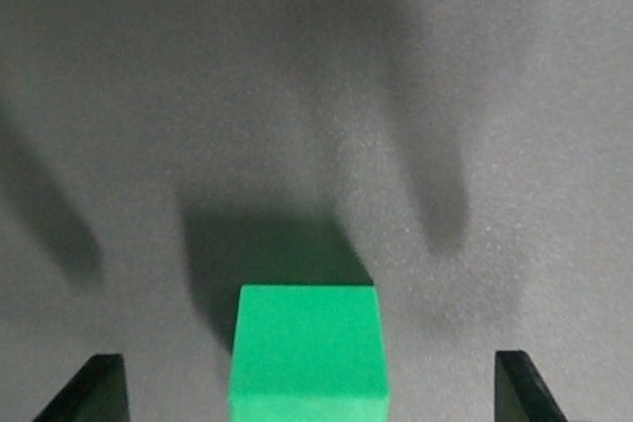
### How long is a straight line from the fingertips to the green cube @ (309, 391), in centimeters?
Around 3.0 cm.

